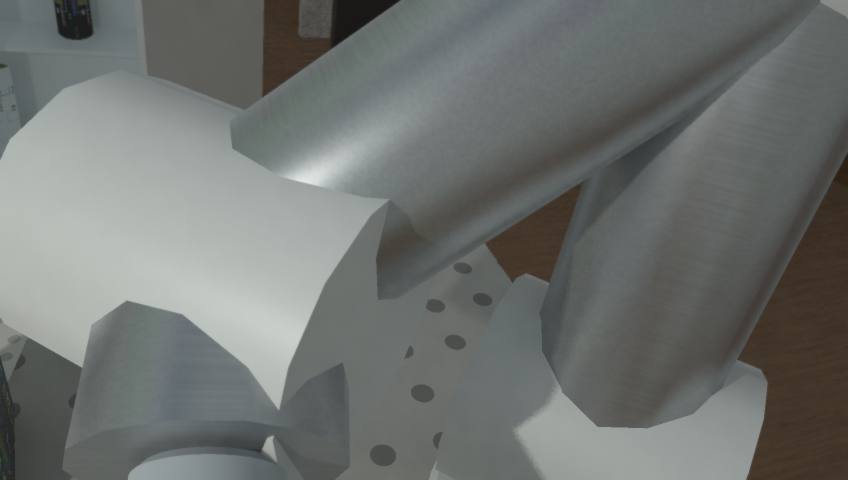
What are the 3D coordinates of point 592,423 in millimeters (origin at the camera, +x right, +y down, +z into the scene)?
(67, 73, 282)

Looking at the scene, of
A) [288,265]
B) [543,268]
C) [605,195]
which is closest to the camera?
[288,265]

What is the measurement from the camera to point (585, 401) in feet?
0.921

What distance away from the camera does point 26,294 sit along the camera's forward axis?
214mm

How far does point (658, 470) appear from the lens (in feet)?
0.895

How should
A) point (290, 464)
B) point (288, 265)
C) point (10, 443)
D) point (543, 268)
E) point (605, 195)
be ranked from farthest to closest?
point (543, 268) > point (10, 443) > point (605, 195) > point (290, 464) > point (288, 265)

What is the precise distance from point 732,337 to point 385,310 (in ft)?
0.424

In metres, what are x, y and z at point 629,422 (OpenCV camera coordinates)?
(0.081, 0.072, 0.277)

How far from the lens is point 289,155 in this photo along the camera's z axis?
7.95 inches

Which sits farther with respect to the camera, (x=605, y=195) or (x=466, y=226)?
(x=605, y=195)

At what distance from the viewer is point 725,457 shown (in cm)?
26.9

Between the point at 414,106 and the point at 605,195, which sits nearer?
the point at 414,106

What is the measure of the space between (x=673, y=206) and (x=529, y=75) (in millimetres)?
78

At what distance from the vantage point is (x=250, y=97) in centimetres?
162.1

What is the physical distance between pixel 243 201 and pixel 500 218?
0.250 feet

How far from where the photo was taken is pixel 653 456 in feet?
0.899

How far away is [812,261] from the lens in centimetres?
228.7

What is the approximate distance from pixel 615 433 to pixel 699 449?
0.031 meters

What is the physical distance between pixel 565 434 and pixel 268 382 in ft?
0.478

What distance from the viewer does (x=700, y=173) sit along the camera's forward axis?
8.91 inches

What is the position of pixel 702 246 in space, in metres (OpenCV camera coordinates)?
(0.094, 0.002, 0.237)

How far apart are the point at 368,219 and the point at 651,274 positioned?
0.366 ft

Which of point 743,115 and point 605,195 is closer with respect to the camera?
point 743,115
